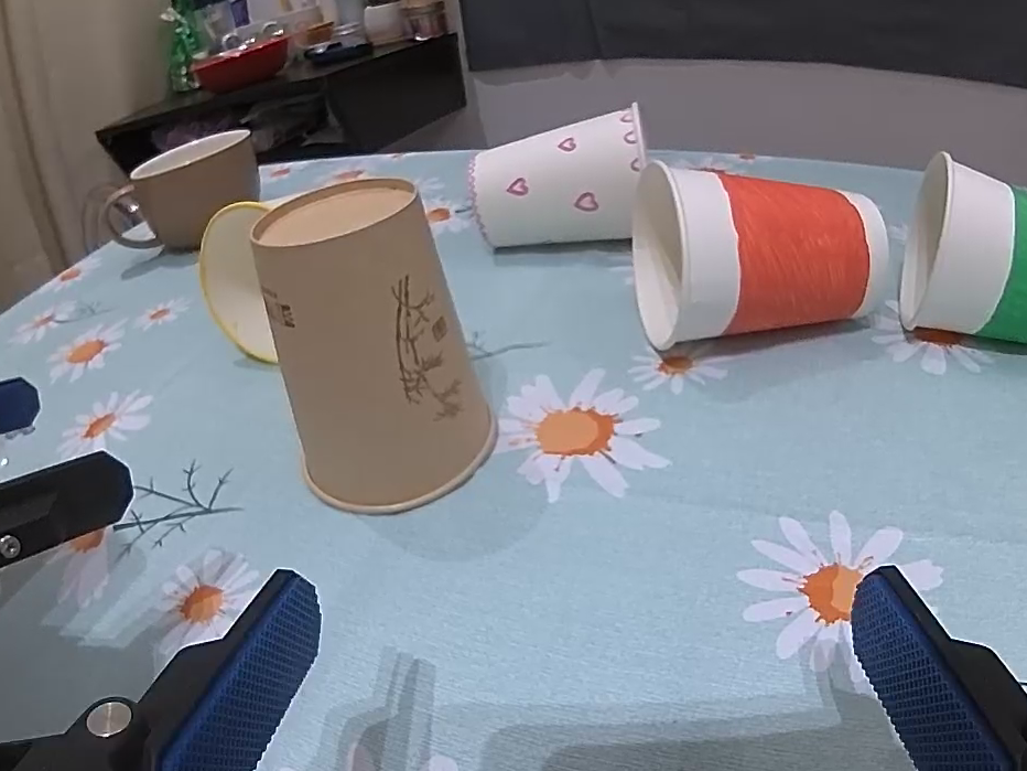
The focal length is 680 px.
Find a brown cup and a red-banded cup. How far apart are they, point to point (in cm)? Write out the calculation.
Brown cup: pixel (387, 347), depth ≈ 18.2 cm
Red-banded cup: pixel (761, 265), depth ≈ 22.8 cm
Difference in the image plane ≈ 12.1 cm
Depth difference = 22.8 − 18.2 = 4.6 cm
Distance = √(difference in the image plane² + depth difference²) = √(12.1² + 4.6²) = 12.9 cm
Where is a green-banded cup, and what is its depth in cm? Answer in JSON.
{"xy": [1015, 265], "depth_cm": 21.3}
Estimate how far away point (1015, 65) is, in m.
0.731
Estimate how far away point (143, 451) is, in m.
0.238
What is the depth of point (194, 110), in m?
0.919
